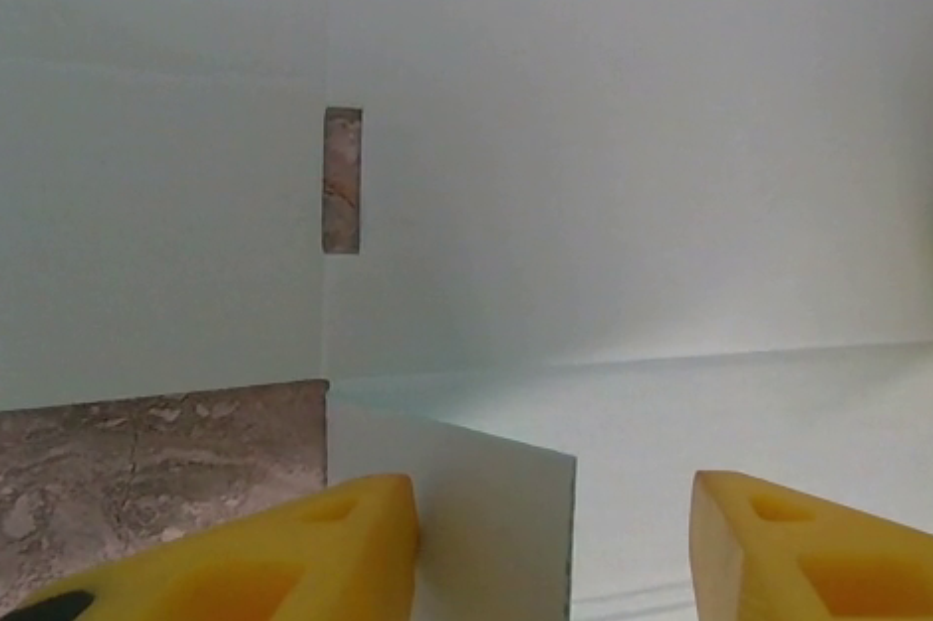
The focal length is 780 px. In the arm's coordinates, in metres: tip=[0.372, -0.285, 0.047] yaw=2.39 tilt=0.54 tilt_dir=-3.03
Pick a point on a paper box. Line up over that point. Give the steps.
Paper box: at (689, 106)
Going straight down, the gripper lands at: (550, 518)
Gap right in the picture ≈ 0.034 m
Gap up in the picture ≈ 0.053 m
Picture right, in the arm's axes = (cos(yaw), sin(yaw)) = (cos(2.39), sin(2.39)) = (-0.731, 0.683)
Picture up, in the arm's axes = (-sin(yaw), cos(yaw)) = (-0.683, -0.731)
Move = gap right × picture right + gap up × picture up = 0.034 × (-0.731, 0.683) + 0.053 × (-0.683, -0.731) = (-0.061, -0.016) m
New position = tip + move = (0.372, -0.285) + (-0.061, -0.016) = (0.311, -0.301) m
Length of the move = √((-0.061)² + (-0.016)²) = 0.063 m
Lined up before the move (within 0.02 m)? 0.063 ≥ 0.02, so no
